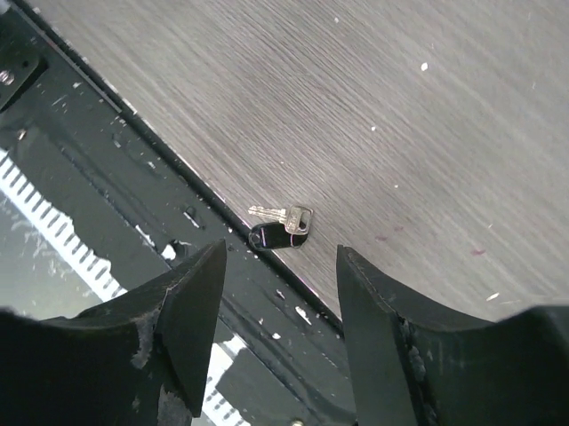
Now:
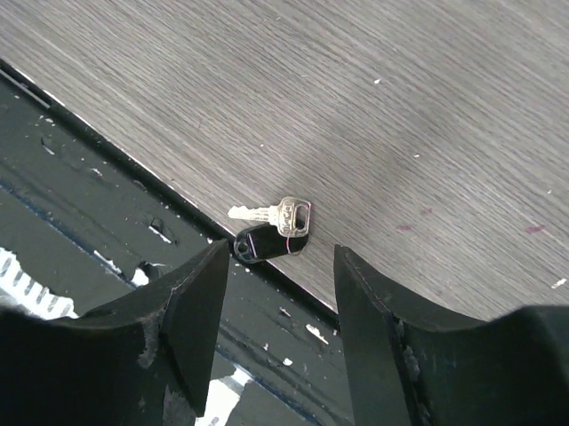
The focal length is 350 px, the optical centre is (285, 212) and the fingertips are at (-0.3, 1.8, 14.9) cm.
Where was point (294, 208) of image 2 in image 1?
[299, 212]
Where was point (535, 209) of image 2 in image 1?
[479, 238]
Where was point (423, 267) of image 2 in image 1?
[392, 271]
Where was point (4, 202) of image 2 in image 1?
[72, 178]
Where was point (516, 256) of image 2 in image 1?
[462, 271]
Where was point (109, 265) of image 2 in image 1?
[146, 239]
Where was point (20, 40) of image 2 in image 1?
[114, 61]
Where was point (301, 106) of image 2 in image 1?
[316, 138]
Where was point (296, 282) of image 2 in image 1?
[292, 271]
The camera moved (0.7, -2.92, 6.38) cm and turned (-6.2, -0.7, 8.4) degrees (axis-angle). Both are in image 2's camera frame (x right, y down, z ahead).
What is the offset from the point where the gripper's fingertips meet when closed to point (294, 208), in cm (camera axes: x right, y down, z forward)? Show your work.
In image 1: (299, 212)
Lens distortion: small
Corrected for the turn = (299, 212) rotated by (6.2, 0.7, -8.4) degrees = (300, 172)
Disparity in y = 172 − 208 = -36 px
Pixels from centre = 172 − 212 = -40 px
Depth = (focal length × move down − pixels from centre × move ahead) / disparity = (350 × (-2.92) − (-40) × 6.38) / (-36) = (-1022 − (-255.2)) / (-36) = -766.8 / (-36) = 21.3 cm
Right of the camera = (x − centre x) × depth / focal length = (294 − 285) × 21.3 / 350 = 0.5 cm
Down from the camera = (y − centre y) × depth / focal length = (208 − 212) × 21.3 / 350 = -0.2 cm
From the fingertips = (right, down, depth) − fingertips = (0.5, -0.2, 21.3) − (-0.3, 1.8, 14.9) = (0.8, -2.0, 6.4) cm
Would the fingertips close on that exact spot? no
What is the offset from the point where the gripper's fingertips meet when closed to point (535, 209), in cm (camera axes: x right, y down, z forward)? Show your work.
In image 1: (479, 238)
Lens distortion: small
Corrected for the turn = (479, 238) rotated by (6.2, 0.7, -8.4) degrees = (484, 171)
Disparity in x = 484 − 535 = -51 px
Pixels from centre = 484 − 285 = 199 px
Depth = (focal length × move right − pixels from centre × move ahead) / disparity = (350 × 0.7 − 199 × 6.38) / (-51) = (245 − 1269.62) / (-51) = -1024.62 / (-51) = 20.1 cm
Right of the camera ≈ 14.6 cm
Down from the camera ≈ -0.2 cm
From the fingertips = (right, down, depth) − fingertips = (14.6, -0.2, 20.1) − (-0.3, 1.8, 14.9) = (14.9, -2.0, 5.2) cm
Would the fingertips close on that exact spot? no
